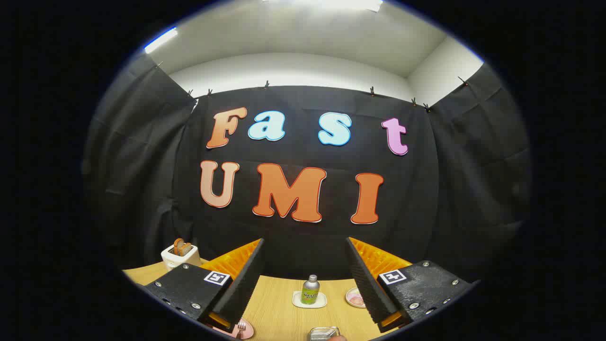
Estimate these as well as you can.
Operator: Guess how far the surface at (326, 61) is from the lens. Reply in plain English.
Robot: Along the camera's viewing axis, the surface at (326, 61) is 127.0 cm out.
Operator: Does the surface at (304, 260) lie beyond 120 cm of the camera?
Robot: No.
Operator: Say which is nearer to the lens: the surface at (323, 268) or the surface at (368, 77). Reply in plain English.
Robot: Of the surface at (323, 268) and the surface at (368, 77), nearest the camera position is the surface at (323, 268).
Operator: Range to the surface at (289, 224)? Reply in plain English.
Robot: The distance between the lens and the surface at (289, 224) is 75.4 cm.
